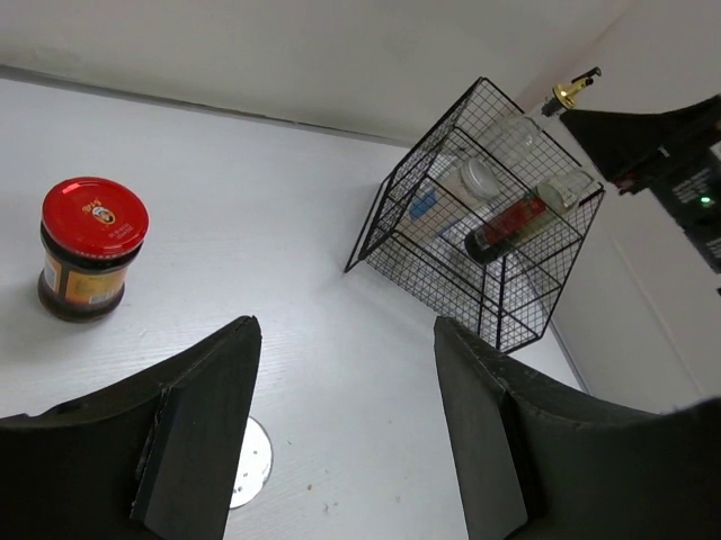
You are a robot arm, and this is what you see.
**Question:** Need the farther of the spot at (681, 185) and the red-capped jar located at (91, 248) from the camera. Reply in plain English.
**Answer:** The spot at (681, 185) is deeper.

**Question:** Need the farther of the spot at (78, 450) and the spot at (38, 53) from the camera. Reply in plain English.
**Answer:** The spot at (38, 53) is deeper.

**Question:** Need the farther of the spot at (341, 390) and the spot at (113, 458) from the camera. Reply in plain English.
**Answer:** The spot at (341, 390) is deeper.

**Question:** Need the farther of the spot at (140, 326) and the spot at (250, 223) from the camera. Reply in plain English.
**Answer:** The spot at (250, 223) is deeper.

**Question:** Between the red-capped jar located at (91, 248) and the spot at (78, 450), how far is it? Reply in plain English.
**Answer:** I get 28.7 centimeters.

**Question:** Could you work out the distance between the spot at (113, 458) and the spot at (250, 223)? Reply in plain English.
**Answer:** Straight line: 50.3 centimeters.

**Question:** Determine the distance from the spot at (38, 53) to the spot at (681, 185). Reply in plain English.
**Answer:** Approximately 66.0 centimeters.

